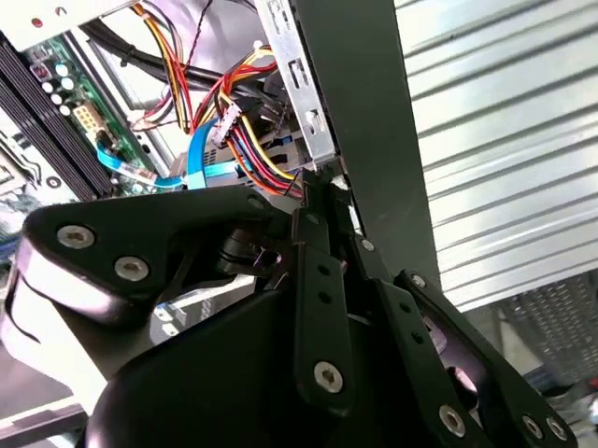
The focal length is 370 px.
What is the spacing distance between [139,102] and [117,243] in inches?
10.47

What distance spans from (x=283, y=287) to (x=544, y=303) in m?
0.601

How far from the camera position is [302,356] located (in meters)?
0.065

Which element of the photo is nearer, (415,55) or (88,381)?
(88,381)

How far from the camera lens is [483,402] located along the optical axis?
9.0 cm

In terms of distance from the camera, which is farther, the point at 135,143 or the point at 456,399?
the point at 135,143

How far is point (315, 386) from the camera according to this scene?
61mm

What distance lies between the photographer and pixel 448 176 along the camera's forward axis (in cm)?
39.6

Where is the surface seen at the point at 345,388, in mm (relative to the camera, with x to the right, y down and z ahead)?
(8, 29, 63)

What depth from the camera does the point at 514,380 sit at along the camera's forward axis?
91mm

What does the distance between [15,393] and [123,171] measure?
0.642 ft

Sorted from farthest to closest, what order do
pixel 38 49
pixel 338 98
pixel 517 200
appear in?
1. pixel 517 200
2. pixel 38 49
3. pixel 338 98

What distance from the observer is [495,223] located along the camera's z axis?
439 mm

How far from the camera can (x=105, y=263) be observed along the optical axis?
6.7 cm

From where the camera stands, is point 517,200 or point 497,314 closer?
point 517,200

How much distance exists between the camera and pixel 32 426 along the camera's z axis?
266 mm

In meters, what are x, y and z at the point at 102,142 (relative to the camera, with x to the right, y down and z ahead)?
(-0.152, -0.062, 0.287)

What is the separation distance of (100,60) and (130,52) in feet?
0.217

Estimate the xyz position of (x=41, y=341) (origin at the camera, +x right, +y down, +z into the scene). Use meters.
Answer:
(-0.049, 0.023, 0.070)

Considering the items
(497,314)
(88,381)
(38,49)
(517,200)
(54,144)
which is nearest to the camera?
(88,381)

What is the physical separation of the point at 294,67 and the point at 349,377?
0.124 m

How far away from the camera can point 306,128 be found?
0.165m
